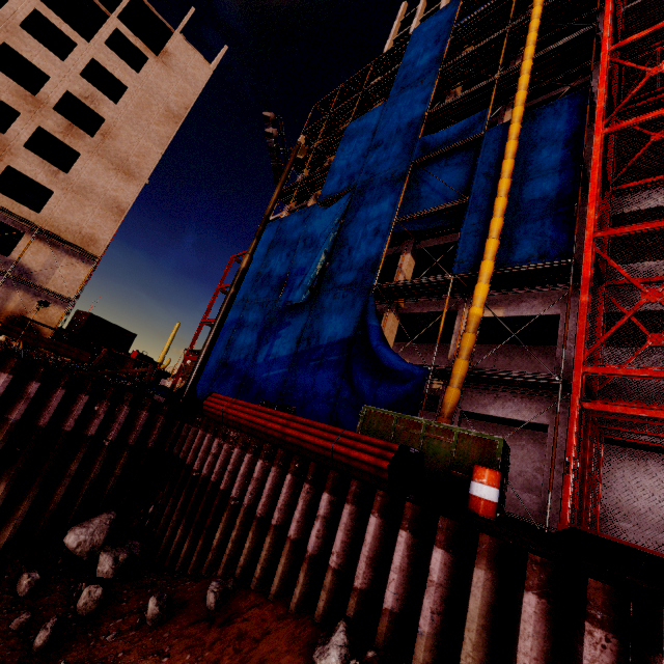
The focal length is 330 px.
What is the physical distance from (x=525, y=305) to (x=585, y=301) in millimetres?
4195

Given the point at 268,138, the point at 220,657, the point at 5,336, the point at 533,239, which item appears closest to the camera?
the point at 220,657

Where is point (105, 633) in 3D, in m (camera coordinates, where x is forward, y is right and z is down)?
(5.56, -3.80, 5.05)

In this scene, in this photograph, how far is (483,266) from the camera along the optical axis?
1175 cm

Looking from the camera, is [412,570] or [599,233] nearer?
[412,570]

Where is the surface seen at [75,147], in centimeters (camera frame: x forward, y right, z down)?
(2712, -2098, -1505)

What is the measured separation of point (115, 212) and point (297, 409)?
25.9m

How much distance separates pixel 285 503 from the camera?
6.02 m

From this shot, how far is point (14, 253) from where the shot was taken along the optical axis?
24578mm

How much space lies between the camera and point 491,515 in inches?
256

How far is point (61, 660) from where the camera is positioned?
16.9 ft

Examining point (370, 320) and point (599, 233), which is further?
point (370, 320)

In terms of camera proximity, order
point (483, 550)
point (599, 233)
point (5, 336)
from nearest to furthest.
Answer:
1. point (483, 550)
2. point (599, 233)
3. point (5, 336)

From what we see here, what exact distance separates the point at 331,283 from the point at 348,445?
13.6 metres

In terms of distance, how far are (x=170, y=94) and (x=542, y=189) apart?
3559 centimetres

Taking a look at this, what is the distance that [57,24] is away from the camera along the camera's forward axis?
26.4 m

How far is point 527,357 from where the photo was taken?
15.8 m

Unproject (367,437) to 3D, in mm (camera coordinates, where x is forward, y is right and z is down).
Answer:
(5793, 625, 1837)

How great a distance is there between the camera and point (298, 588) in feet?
16.6

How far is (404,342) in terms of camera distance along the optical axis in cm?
2103

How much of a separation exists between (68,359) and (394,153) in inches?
1064

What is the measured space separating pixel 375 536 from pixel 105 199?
34.3 metres
